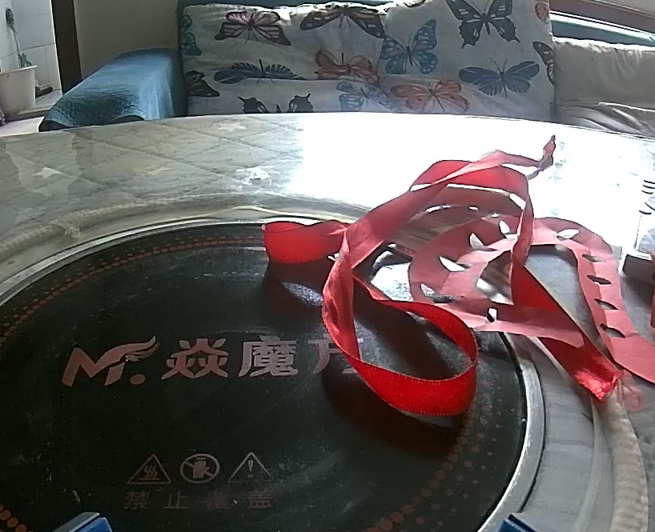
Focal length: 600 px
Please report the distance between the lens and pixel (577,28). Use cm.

178.9 cm

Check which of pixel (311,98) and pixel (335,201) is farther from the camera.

pixel (311,98)

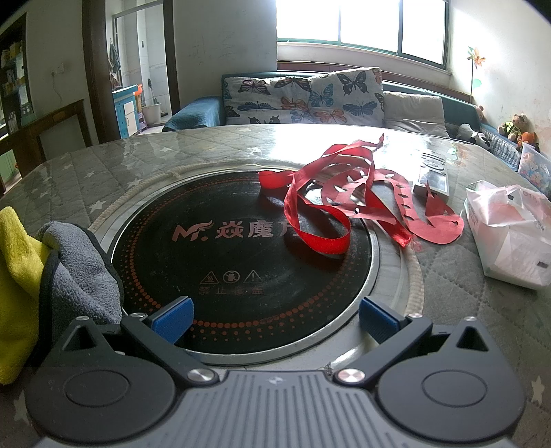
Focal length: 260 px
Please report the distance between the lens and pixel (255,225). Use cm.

21.7 cm

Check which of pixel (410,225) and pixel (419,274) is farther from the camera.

pixel (410,225)

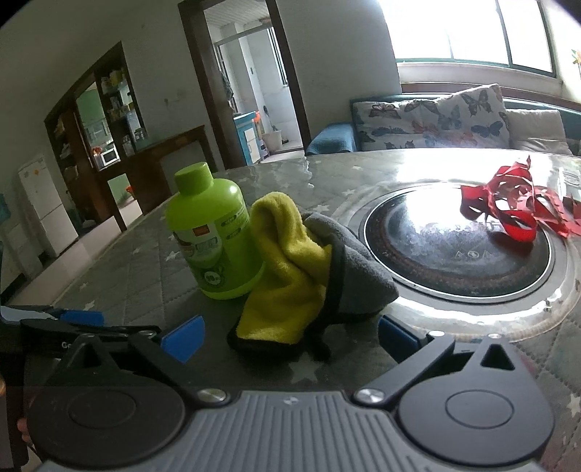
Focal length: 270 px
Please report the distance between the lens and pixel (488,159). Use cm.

39.6 cm

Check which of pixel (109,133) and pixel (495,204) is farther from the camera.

pixel (109,133)

